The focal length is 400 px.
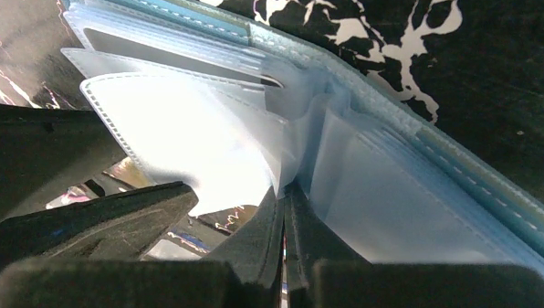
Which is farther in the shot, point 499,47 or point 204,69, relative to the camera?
point 204,69

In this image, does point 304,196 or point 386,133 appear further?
point 304,196

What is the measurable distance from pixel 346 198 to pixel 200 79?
48 millimetres

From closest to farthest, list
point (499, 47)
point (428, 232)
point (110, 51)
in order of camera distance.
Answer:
point (499, 47) → point (428, 232) → point (110, 51)

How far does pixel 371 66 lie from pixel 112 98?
0.265 ft

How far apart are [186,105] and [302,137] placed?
3.9 centimetres

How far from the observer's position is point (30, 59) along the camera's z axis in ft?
0.579

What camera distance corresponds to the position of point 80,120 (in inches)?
5.41

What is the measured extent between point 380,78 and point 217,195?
0.093m

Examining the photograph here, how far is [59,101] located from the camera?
207 millimetres

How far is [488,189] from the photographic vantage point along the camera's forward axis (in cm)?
7.2

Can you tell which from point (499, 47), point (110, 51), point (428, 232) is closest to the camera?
point (499, 47)

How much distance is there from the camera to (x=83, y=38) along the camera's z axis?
0.352ft

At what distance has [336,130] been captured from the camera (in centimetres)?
8.6

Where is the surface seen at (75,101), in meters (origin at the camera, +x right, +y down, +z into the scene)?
(-0.095, -0.025, 0.195)

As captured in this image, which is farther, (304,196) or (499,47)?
(304,196)

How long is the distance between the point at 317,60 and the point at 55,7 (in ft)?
0.303

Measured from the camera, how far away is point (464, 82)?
0.239 ft

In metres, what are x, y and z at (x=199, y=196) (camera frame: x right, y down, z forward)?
(-0.029, 0.017, 0.159)

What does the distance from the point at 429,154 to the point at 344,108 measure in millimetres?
20

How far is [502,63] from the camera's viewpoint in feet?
0.216

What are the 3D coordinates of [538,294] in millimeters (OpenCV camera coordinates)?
(21, 11, 31)

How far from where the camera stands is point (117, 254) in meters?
0.131
